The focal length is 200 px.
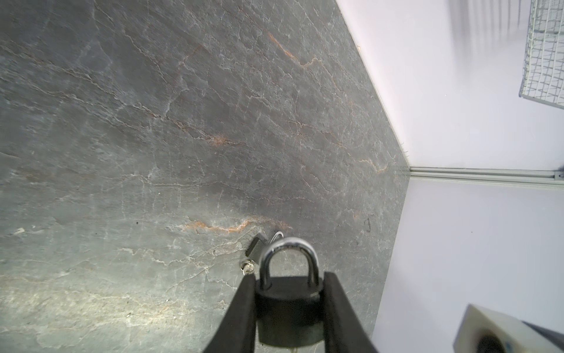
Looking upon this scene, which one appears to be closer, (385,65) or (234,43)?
(234,43)

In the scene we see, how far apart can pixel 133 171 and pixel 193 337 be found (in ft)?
0.649

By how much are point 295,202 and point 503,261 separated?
2.142 feet

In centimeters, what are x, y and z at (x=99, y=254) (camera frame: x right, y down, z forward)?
(-17.0, 6.9, 18.1)

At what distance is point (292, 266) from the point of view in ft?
1.148

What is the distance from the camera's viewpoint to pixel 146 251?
20.4 centimetres

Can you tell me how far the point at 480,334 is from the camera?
93 mm

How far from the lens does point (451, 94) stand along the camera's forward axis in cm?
49.9

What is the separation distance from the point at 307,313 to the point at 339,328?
0.017 metres

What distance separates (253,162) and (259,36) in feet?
0.554

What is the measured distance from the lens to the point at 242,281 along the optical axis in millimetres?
87

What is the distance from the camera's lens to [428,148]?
0.685 m

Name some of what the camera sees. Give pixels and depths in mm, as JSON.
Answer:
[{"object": "black padlock", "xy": [288, 308], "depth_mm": 78}]

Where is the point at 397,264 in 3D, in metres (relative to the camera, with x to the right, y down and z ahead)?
(0.378, 0.285, 0.672)

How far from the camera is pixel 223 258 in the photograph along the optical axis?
0.263 meters

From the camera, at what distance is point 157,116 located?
0.205 meters

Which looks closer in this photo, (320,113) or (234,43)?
(234,43)

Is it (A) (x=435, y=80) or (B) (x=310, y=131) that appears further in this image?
(A) (x=435, y=80)
